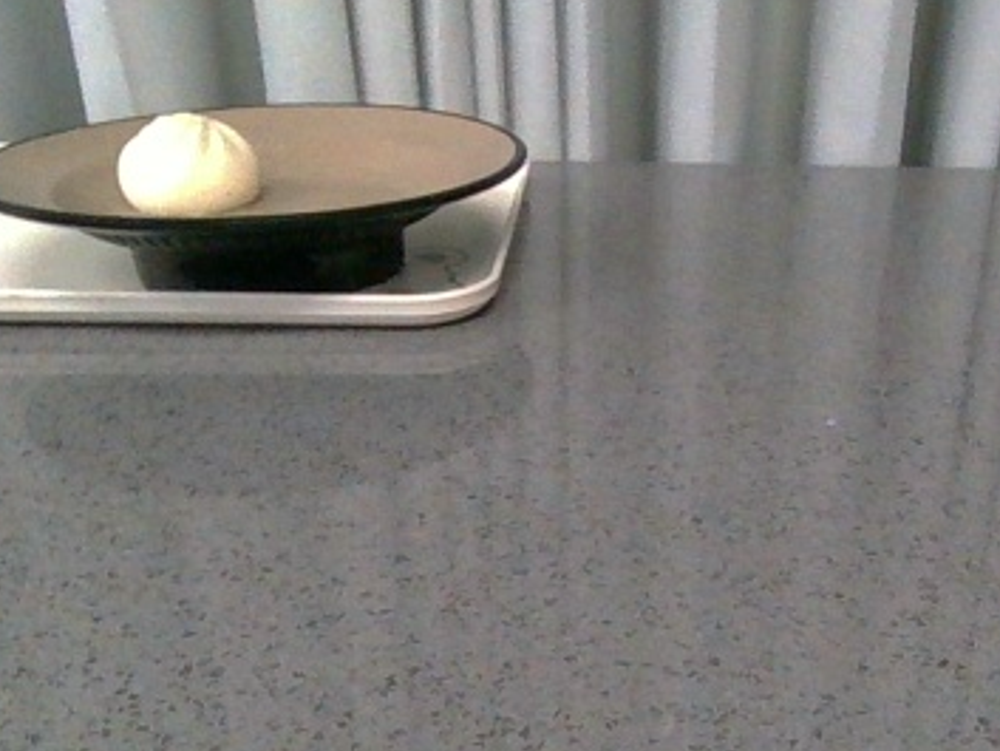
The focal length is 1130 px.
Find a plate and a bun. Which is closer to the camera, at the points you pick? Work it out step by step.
Plate: pixel (400, 145), depth ≈ 56.1 cm
Bun: pixel (185, 165), depth ≈ 47.1 cm
Compare the depths: 47.1 < 56.1
Closer: bun
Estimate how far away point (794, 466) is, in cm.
34.6
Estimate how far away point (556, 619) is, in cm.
27.1
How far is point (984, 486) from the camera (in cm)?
33.7
